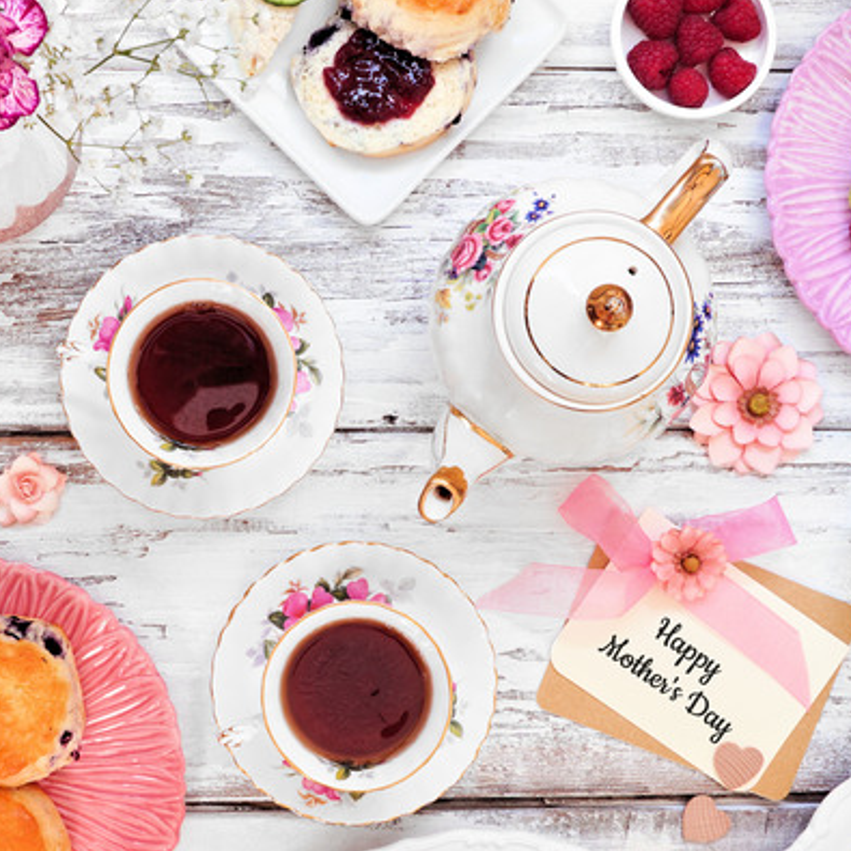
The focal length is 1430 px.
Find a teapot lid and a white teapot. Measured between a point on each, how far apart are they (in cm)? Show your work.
Teapot lid: pixel (593, 311), depth ≈ 59.7 cm
White teapot: pixel (567, 324), depth ≈ 61.3 cm
Offset across the image ≈ 0.9 cm
Depth offset = 61.3 - 59.7 = 1.6 cm
Total distance = √(offset across the image² + depth offset²) = √(0.9² + 1.6²) = 1.8 cm
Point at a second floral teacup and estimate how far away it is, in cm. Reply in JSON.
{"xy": [356, 696], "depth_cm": 77.1}
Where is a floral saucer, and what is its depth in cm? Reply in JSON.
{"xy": [322, 591], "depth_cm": 78.0}
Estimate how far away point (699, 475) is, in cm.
80.4
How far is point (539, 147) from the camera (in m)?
0.795
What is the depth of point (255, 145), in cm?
78.7
